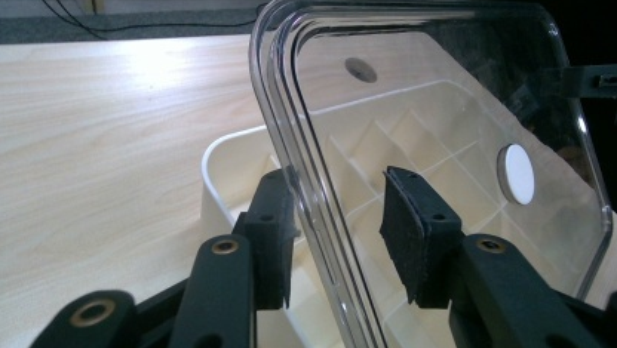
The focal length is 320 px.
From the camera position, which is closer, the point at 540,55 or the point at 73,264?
the point at 73,264

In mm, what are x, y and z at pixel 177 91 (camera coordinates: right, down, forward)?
(-120, -76, 294)

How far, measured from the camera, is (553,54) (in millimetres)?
257

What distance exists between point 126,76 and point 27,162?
0.108m

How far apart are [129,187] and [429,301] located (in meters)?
0.217

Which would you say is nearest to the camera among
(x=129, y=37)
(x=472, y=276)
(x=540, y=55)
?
(x=472, y=276)

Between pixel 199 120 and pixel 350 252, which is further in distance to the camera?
pixel 199 120

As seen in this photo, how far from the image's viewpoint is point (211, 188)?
0.536 feet

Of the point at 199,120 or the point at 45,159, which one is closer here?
the point at 45,159

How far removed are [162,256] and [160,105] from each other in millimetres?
136

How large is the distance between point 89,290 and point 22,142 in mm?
117

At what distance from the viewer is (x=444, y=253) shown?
75 millimetres

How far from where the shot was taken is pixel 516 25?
0.248 metres

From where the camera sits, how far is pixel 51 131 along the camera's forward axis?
230 millimetres

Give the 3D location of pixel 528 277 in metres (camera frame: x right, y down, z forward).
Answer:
(0.041, 0.019, 0.060)

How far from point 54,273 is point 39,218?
38 mm

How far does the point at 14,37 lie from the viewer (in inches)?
39.41

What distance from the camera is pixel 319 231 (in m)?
0.095

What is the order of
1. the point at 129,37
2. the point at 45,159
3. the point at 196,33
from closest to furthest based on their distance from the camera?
1. the point at 45,159
2. the point at 129,37
3. the point at 196,33

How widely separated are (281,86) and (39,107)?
24.2cm

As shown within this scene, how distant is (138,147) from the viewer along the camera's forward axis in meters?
0.247

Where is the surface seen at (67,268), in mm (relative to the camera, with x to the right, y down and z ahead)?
(-141, 56, 187)

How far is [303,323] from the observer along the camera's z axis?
21.5cm
